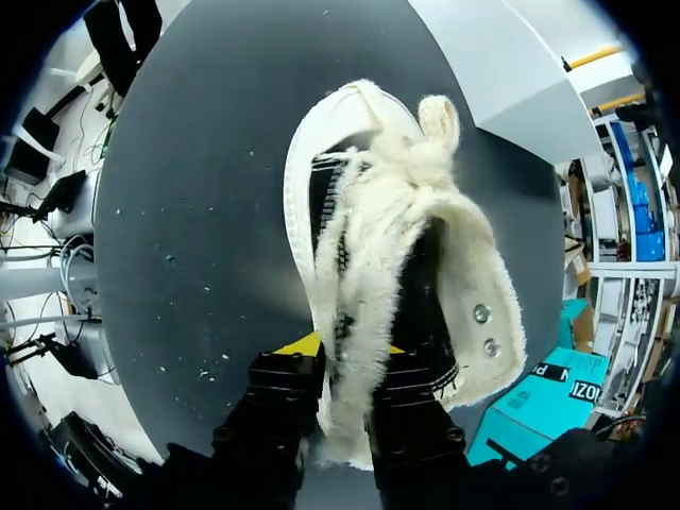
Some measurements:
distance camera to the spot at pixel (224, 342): 12.9 cm.
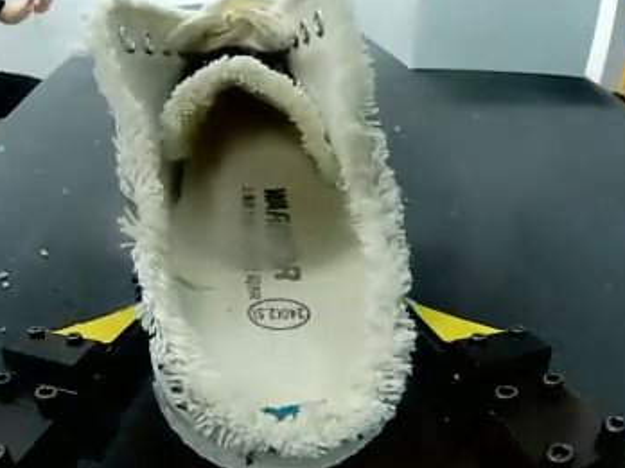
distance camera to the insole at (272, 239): 13.3 cm.
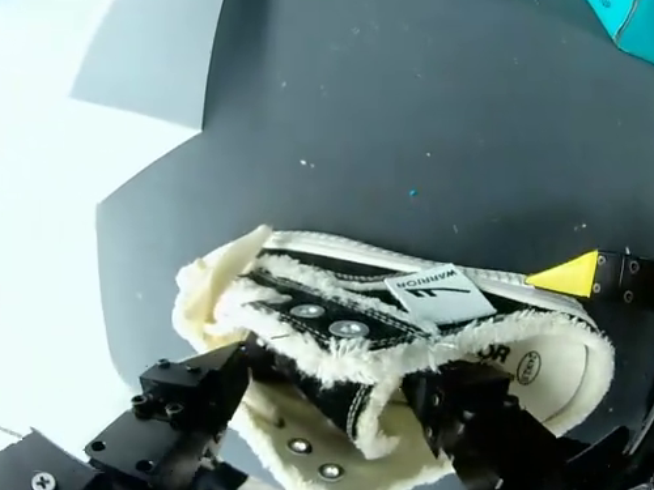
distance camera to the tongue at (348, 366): 5.8 cm.
